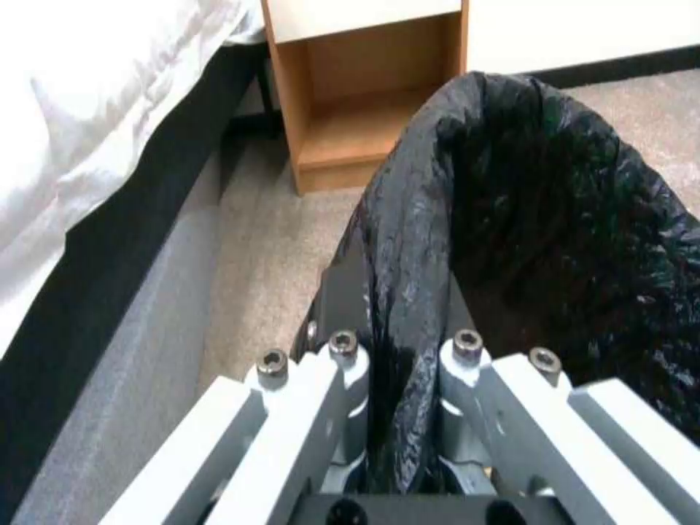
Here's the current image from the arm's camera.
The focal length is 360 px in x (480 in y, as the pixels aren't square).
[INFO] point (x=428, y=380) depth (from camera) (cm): 9.9
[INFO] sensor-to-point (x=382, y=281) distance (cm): 11.8
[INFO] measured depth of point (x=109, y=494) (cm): 33.4
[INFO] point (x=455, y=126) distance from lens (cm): 15.0
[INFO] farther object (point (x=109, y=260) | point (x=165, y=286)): point (x=165, y=286)
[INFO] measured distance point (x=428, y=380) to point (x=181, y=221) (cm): 56.8
